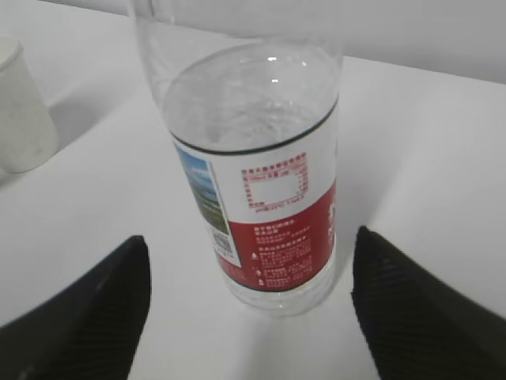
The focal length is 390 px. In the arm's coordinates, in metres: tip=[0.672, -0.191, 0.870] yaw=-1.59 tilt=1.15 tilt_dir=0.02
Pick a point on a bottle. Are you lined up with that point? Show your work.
Bottle: at (253, 175)
Going straight down, the gripper lands at: (264, 358)
Gap right in the picture ≈ 0.002 m
Gap up in the picture ≈ 0.024 m
Picture right, in the arm's axes = (cos(yaw), sin(yaw)) = (cos(-1.59), sin(-1.59)) = (-0.019, -1.000)
Picture up, in the arm's axes = (-sin(yaw), cos(yaw)) = (1.000, -0.019)
Move = gap right × picture right + gap up × picture up = 0.002 × (-0.019, -1.000) + 0.024 × (1.000, -0.019) = (0.024, -0.002) m
New position = tip + move = (0.672, -0.191) + (0.024, -0.002) = (0.696, -0.193) m
Distance to move = √(0.024² + (-0.002)²) = 0.024 m
Lined up (within 0.02 m)? 0.024 ≥ 0.02, so no
